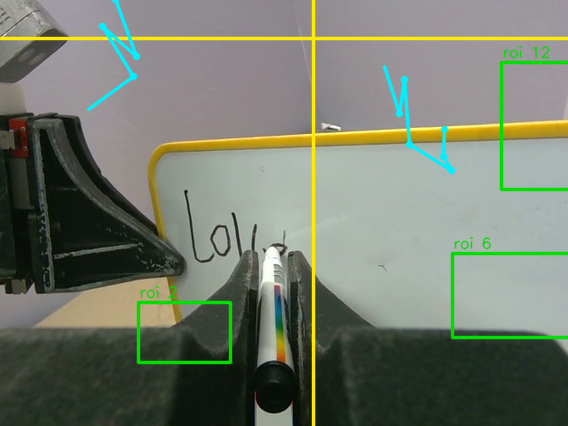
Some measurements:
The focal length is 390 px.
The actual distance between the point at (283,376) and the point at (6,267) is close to 0.19 metres.
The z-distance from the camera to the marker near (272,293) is 0.12 metres.
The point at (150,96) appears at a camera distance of 0.62 metres.
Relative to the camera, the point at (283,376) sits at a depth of 0.09 metres.
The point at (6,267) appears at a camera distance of 0.20 metres.
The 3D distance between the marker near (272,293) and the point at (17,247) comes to 0.16 metres.
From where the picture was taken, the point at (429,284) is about 0.18 metres away.
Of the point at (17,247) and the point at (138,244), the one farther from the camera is the point at (138,244).
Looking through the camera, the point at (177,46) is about 0.63 metres away.
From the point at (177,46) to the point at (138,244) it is 0.49 metres.
